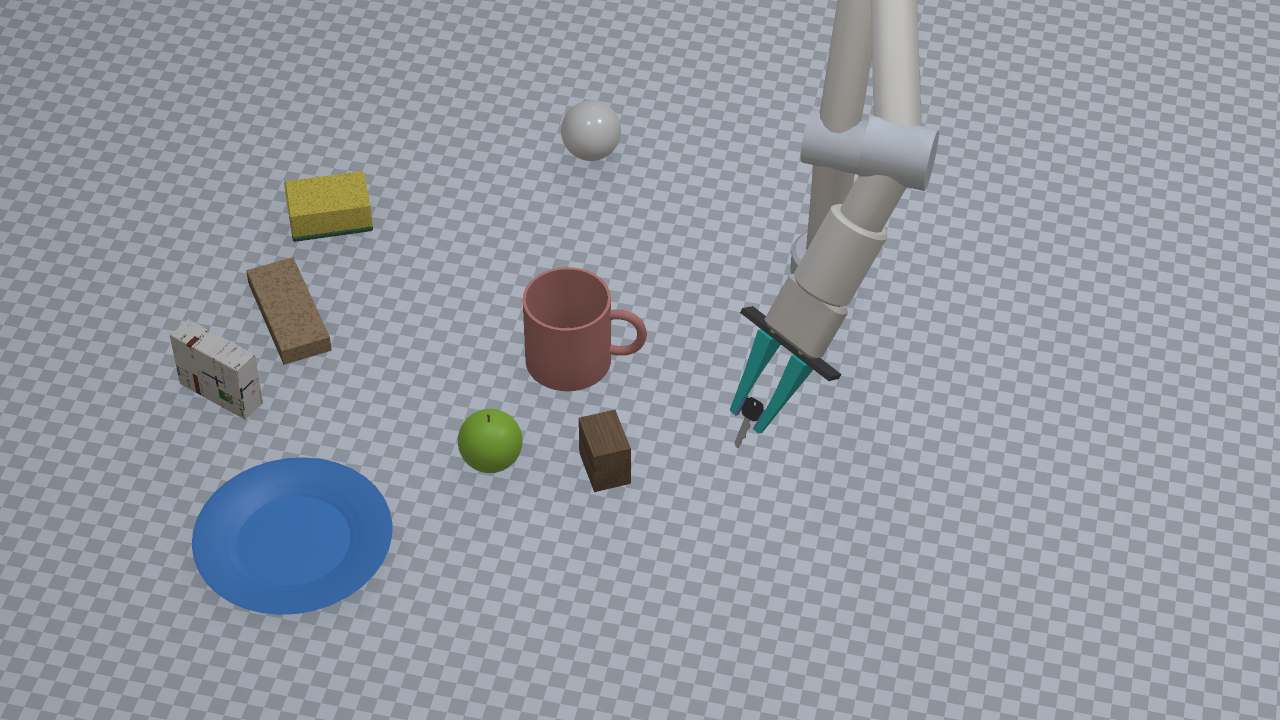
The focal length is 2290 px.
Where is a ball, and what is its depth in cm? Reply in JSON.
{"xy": [591, 130], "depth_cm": 249.7}
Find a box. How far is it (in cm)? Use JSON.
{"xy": [216, 369], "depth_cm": 225.3}
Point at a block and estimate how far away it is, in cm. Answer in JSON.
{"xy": [604, 450], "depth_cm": 219.2}
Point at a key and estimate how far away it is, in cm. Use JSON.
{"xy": [750, 415], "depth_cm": 213.3}
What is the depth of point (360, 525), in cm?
218.5
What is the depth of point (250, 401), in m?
2.278
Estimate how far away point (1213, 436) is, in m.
2.279
